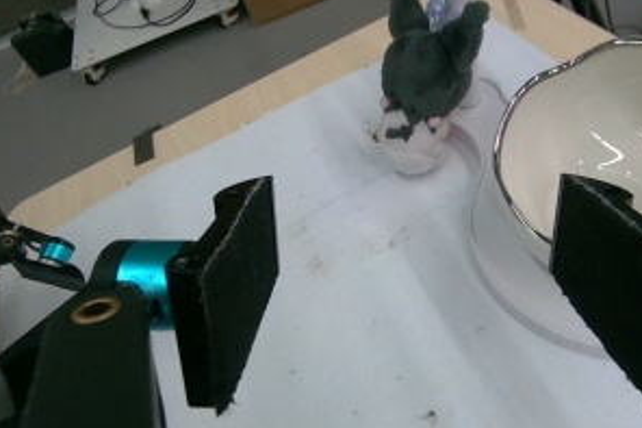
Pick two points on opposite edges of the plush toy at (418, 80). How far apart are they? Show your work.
Actual size ≈ 5.8 cm
Edge pixels: (383, 71), (465, 93)
Size in pixels = √((465 - 383)² + (93 - 71)²) = 85 px
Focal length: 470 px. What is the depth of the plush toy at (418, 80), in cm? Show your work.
Depth = focal length × actual size / size in pixels = 470 × 5.8 / 85 = 32.1 cm
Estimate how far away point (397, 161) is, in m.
0.343
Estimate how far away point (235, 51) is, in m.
1.740
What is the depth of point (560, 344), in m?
0.263
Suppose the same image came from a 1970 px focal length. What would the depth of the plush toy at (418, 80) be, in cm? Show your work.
Depth = focal length × actual size / size in pixels = 1970 × 5.8 / 85 = 134.4 cm
